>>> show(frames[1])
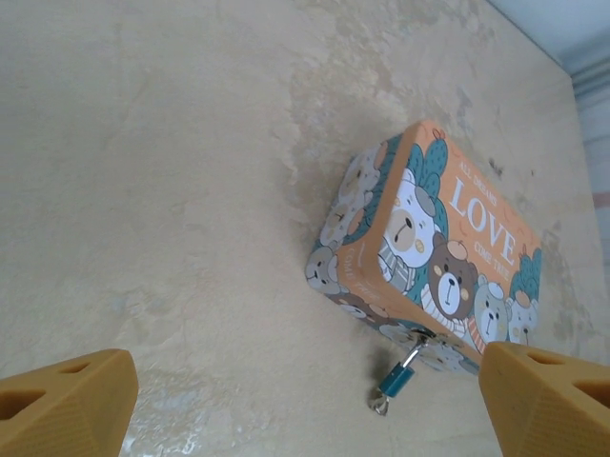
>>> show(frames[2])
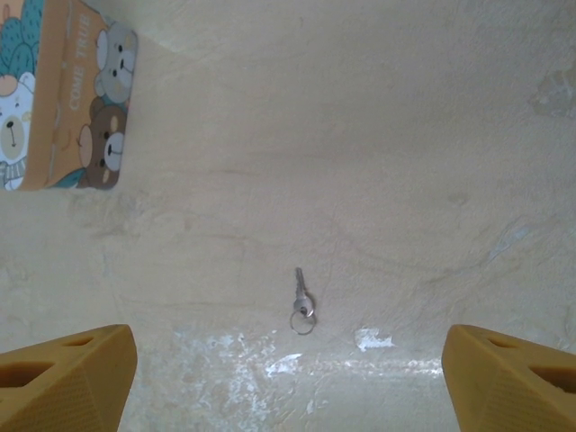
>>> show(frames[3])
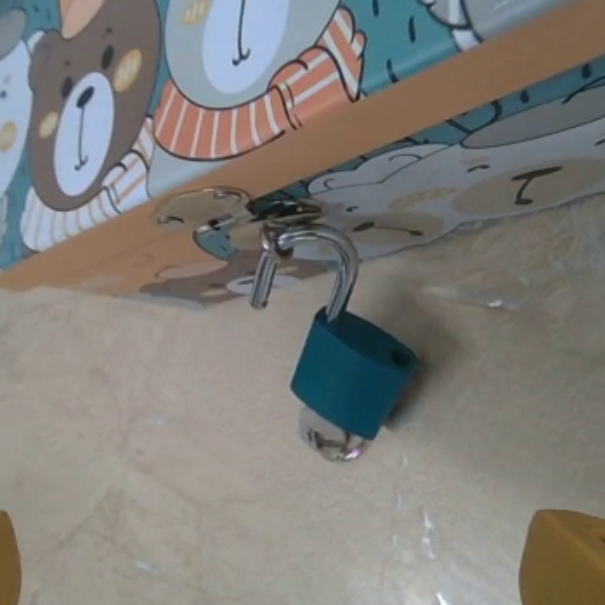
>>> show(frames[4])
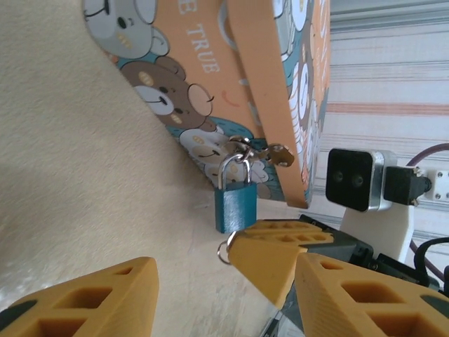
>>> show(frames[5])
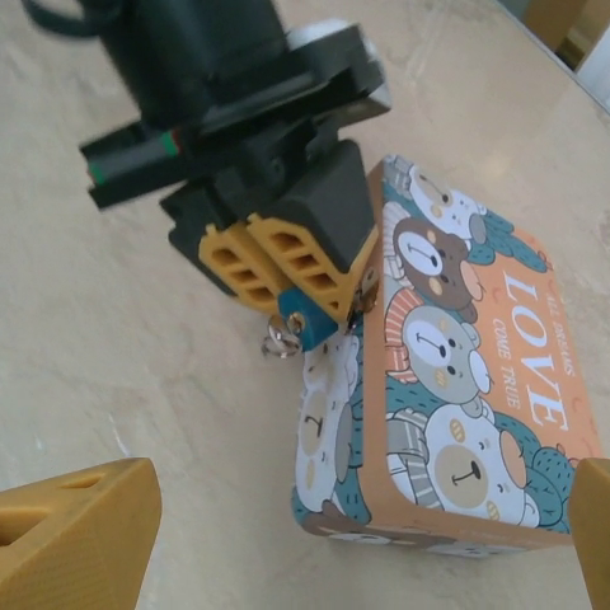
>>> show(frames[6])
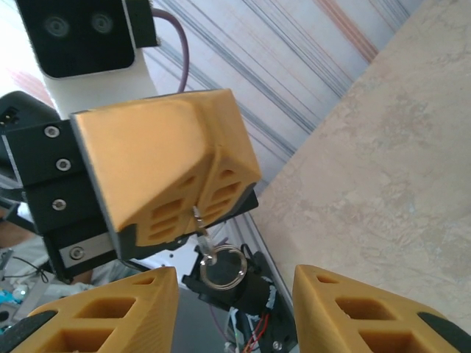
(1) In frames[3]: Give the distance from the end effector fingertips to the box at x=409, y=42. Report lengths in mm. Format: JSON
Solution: {"answer_mm": 69}
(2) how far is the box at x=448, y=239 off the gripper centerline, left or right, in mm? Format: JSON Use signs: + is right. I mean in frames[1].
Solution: {"right_mm": 95}
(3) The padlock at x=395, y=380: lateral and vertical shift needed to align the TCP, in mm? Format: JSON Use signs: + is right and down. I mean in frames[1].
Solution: {"right_mm": 66, "down_mm": 142}
